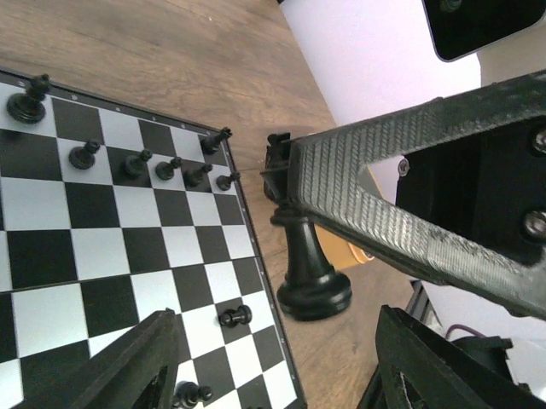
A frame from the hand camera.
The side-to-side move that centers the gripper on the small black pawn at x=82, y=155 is thirteen centimetres left.
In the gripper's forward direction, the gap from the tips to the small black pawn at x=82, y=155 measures fourteen centimetres.
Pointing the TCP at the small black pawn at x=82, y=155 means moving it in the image up.
